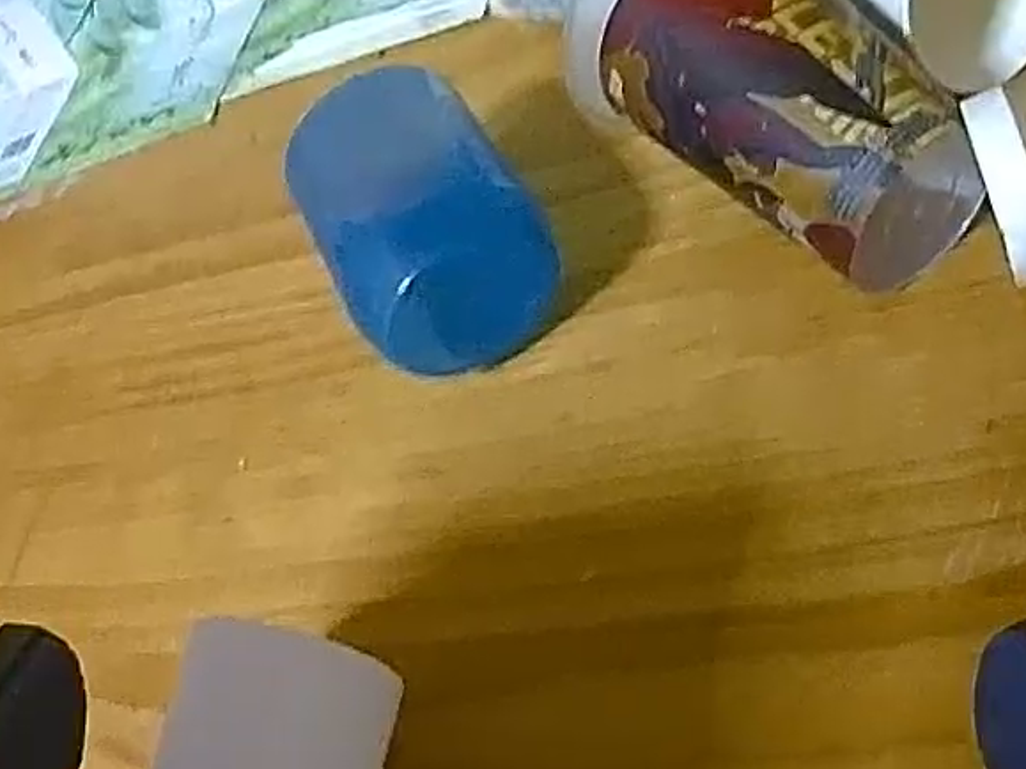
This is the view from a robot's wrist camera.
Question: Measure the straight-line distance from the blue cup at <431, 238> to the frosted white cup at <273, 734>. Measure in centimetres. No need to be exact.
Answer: approx. 15 cm

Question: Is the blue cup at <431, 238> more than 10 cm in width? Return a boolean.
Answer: false

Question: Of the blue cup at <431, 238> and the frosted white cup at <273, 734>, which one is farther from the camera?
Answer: the blue cup

